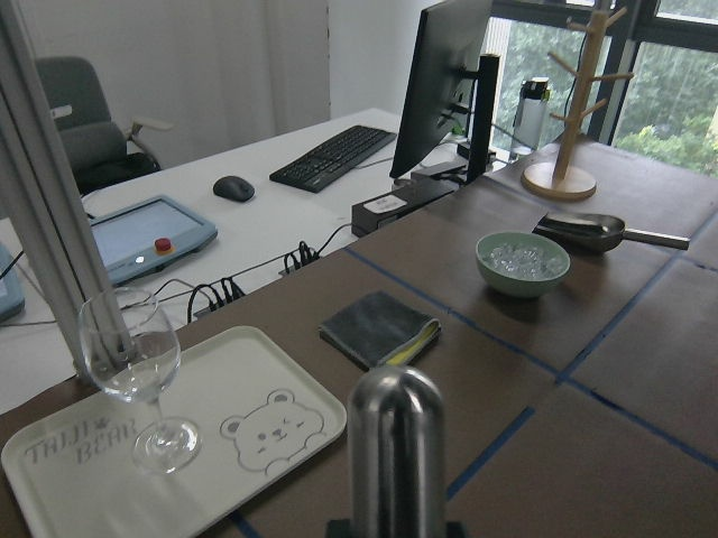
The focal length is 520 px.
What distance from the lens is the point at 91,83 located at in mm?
1901

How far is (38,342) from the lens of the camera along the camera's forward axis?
81.5cm

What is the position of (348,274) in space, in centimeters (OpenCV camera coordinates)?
(-1.7, 0.3, 80.9)

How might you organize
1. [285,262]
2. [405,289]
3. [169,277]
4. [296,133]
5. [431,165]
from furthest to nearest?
[296,133] → [431,165] → [169,277] → [285,262] → [405,289]

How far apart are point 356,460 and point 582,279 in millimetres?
783

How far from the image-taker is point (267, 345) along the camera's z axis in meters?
0.67

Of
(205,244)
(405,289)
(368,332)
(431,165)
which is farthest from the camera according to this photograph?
(431,165)

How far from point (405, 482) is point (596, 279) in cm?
79.5

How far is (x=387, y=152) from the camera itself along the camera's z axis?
1.46 meters

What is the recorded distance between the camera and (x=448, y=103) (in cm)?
111.4

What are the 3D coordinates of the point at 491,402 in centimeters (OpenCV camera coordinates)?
(15.5, 15.3, 61.0)

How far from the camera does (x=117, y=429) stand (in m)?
0.56

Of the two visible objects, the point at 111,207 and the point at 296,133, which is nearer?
the point at 111,207

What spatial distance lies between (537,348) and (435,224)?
1.077 feet

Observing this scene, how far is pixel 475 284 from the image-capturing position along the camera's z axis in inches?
31.28

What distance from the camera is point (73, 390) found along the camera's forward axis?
607mm

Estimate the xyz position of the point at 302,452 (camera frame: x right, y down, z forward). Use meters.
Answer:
(-0.060, 0.188, 0.545)

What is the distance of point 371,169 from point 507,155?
0.34 m

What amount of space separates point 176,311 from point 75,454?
0.35 m

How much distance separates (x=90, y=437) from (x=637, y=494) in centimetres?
56.8

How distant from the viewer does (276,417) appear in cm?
58.3

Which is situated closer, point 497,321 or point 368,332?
point 368,332

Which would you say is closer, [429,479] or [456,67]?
[429,479]
